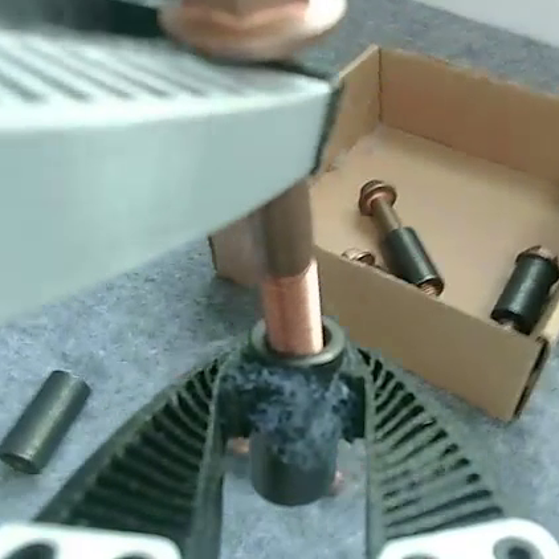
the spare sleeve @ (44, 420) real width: 1.9 cm
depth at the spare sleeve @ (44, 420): 22.4 cm
